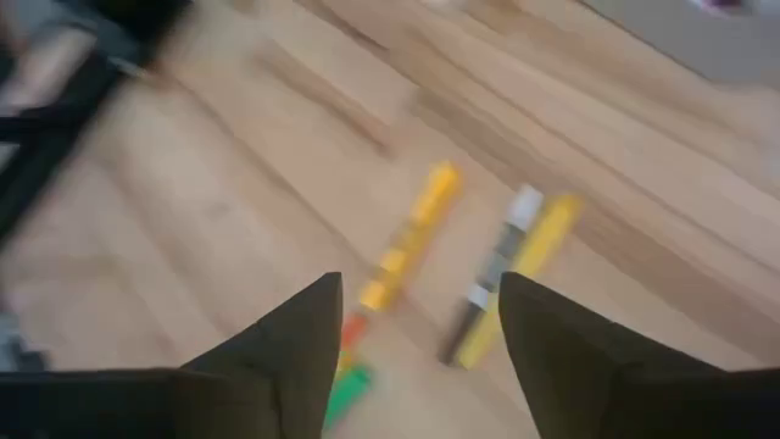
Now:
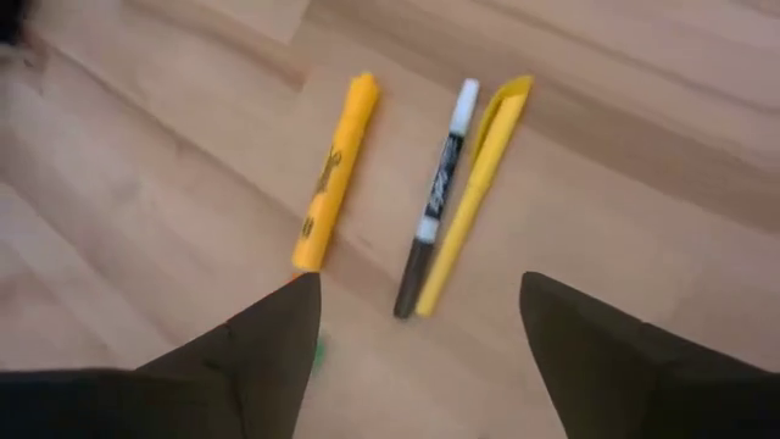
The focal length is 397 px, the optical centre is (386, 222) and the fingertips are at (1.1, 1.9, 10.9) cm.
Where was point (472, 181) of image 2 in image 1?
[522, 264]
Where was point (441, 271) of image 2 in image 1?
[485, 333]
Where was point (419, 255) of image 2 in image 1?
[469, 316]
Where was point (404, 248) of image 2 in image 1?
[455, 307]
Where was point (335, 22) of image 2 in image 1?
[434, 121]
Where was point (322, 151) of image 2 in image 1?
[399, 214]
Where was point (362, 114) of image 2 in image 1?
[442, 194]
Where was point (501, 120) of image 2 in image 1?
[553, 222]
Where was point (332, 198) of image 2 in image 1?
[406, 256]
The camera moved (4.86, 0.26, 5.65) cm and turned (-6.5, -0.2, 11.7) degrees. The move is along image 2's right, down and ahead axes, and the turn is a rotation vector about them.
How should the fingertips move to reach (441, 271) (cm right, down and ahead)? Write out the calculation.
In image 1: (485, 333)
Lens distortion: small
With the camera's turn undone = (485, 333) rotated by (6.5, 0.2, -11.7) degrees = (500, 264)
Shift in x = 500 - 441 = 59 px
Pixels from centre = 500 - 386 = 114 px
Depth = (focal length * move right - pixels from centre * move ahead) / shift = (397 * 4.86 - 114 * 5.65) / 59 = (1929.42 - 644.1) / 59 = 1285.32 / 59 = 21.8 cm
Right of the camera = (x - centre x) * depth / focal length = (441 - 386) * 21.8 / 397 = 3.0 cm
Down from the camera = (y - centre y) * depth / focal length = (271 - 222) * 21.8 / 397 = 2.7 cm
Offset = (right, down, depth) - fingertips = (3.0, 2.7, 21.8) - (1.1, 1.9, 10.9) = (1.9, 0.8, 10.9) cm
Would the fingertips close on that exact spot? no
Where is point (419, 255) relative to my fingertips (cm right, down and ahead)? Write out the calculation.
In image 1: (469, 316)
Lens distortion: small
With the camera's turn undone = (469, 316) rotated by (6.5, 0.2, -11.7) degrees = (481, 251)
Shift in x = 481 - 419 = 62 px
Pixels from centre = 481 - 386 = 95 px
Depth = (focal length * move right - pixels from centre * move ahead) / shift = (397 * 4.86 - 95 * 5.65) / 62 = (1929.42 - 536.75) / 62 = 1392.67 / 62 = 22.5 cm
Right of the camera = (x - centre x) * depth / focal length = (419 - 386) * 22.5 / 397 = 1.9 cm
Down from the camera = (y - centre y) * depth / focal length = (255 - 222) * 22.5 / 397 = 1.9 cm
Offset = (right, down, depth) - fingertips = (1.9, 1.9, 22.5) - (1.1, 1.9, 10.9) = (0.8, 0.0, 11.6) cm
Would the fingertips close on that exact spot? no
